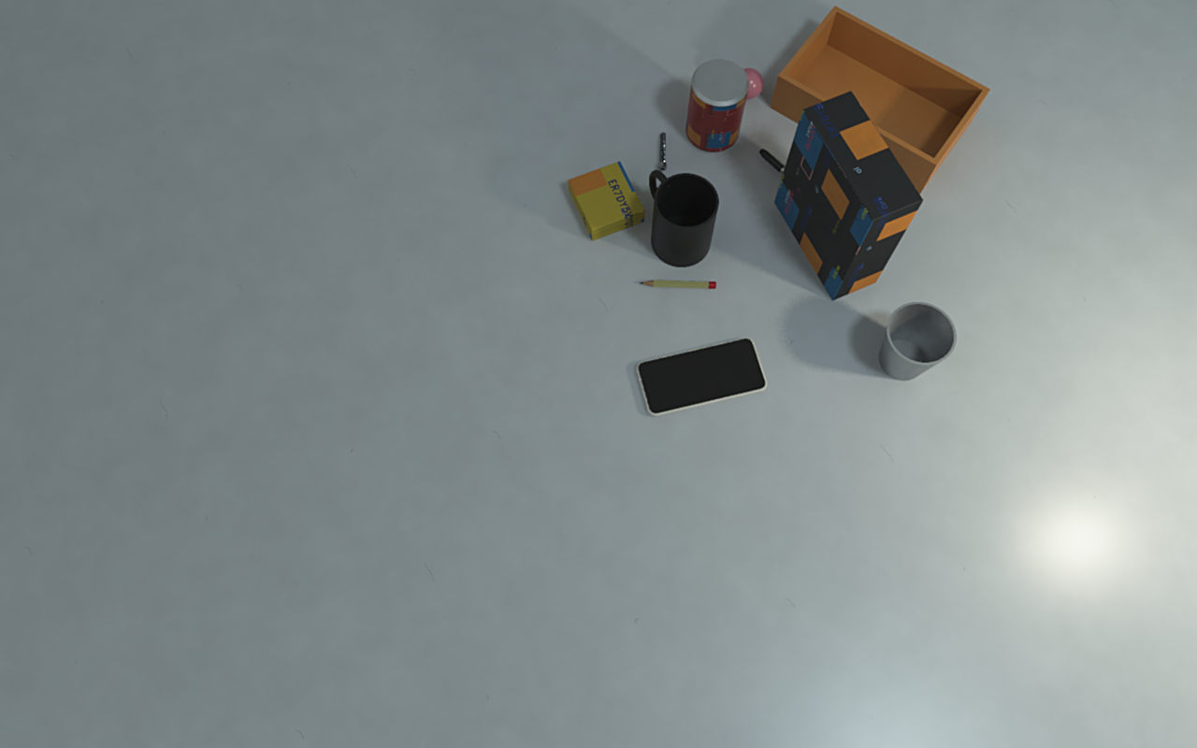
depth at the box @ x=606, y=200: 125 cm
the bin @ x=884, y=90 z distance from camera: 134 cm
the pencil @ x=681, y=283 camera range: 123 cm
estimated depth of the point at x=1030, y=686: 105 cm
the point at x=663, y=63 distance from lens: 136 cm
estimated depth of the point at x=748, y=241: 126 cm
